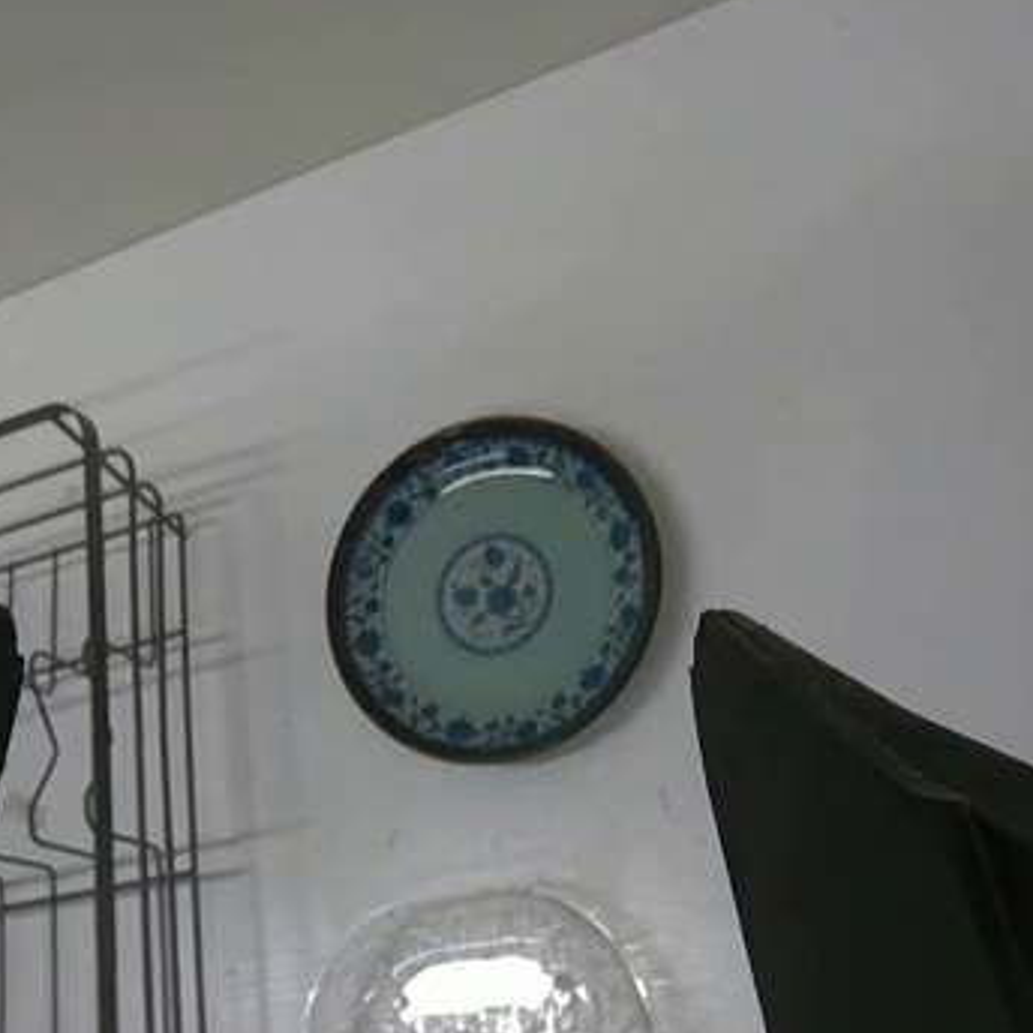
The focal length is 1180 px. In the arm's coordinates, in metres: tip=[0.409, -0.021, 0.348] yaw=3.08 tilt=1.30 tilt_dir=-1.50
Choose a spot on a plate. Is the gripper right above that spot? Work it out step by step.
Plate: at (499, 560)
Where the gripper would land: (803, 861)
Gap right in the picture: about -0.109 m
Gap up in the picture: about 0.130 m
Picture right, in the arm's axes = (cos(yaw), sin(yaw)) = (cos(3.08), sin(3.08)) = (-0.998, 0.062)
Picture up, in the arm's axes = (-sin(yaw), cos(yaw)) = (-0.062, -0.998)
Move = gap right * picture right + gap up * picture up = -0.109 * (-0.998, 0.062) + 0.130 * (-0.062, -0.998) = (0.101, -0.136) m
New position = tip + move = (0.409, -0.021) + (0.101, -0.136) = (0.510, -0.157) m
Length of the move = sqrt(0.101^2 + (-0.136)^2) = 0.169 m
Lined up (within 0.02 m)? 0.169 >= 0.02, so no
